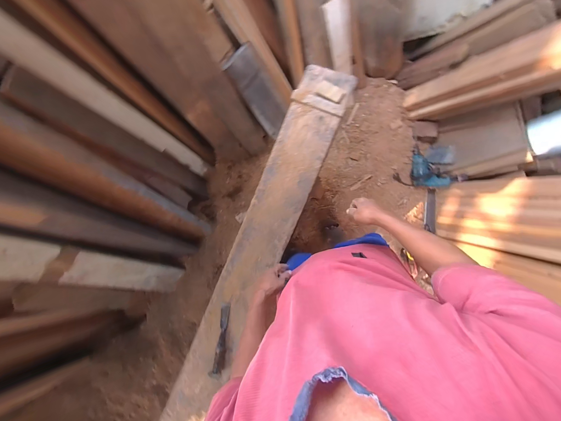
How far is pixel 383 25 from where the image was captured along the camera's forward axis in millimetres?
1071

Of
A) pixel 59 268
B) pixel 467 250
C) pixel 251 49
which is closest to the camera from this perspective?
pixel 59 268

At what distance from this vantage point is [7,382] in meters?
0.902

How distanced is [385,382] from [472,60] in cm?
136.3

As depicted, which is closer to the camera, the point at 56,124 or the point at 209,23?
the point at 56,124

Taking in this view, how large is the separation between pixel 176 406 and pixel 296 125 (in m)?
1.060

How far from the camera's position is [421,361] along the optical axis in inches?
7.88

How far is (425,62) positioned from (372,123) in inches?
13.83

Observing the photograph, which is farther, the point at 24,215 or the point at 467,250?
the point at 467,250

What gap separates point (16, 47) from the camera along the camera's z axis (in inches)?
22.07

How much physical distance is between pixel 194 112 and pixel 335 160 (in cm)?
78.4

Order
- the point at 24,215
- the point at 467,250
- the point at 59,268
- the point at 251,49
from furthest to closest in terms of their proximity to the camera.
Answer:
the point at 467,250
the point at 251,49
the point at 59,268
the point at 24,215

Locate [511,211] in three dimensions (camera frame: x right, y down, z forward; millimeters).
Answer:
(932, 5, 961)

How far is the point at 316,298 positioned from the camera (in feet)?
1.187

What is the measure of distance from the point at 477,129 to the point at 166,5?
53.39 inches

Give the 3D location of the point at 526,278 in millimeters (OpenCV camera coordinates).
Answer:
(941, 260, 911)

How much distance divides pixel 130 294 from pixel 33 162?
0.736 m

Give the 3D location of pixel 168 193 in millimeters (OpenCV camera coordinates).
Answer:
(-525, -79, 1119)

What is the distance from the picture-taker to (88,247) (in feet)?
2.730

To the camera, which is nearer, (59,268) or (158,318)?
(59,268)

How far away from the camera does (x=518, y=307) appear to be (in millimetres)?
209

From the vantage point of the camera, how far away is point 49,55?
611mm

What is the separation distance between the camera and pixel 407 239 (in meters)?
0.501
